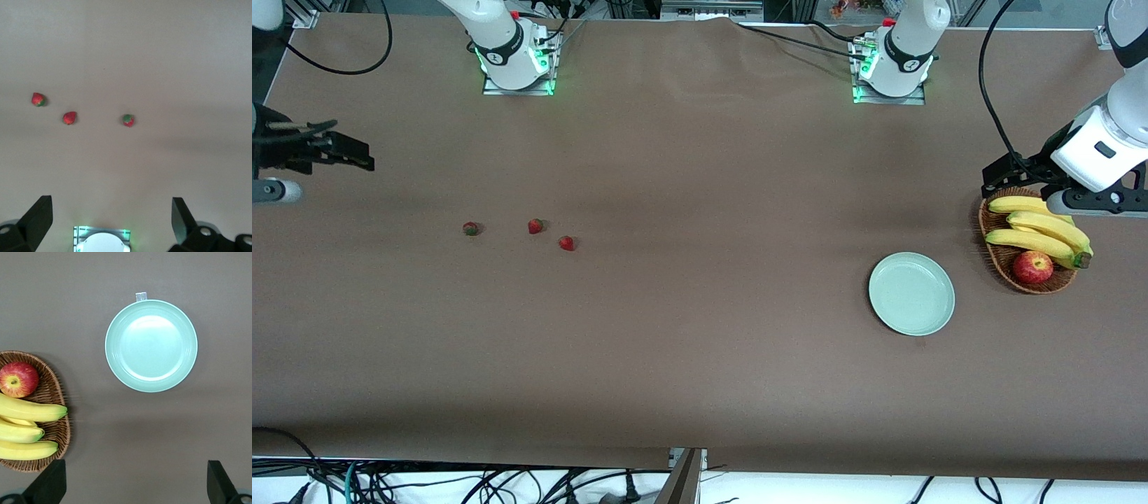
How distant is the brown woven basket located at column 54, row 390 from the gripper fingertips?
0.418 m

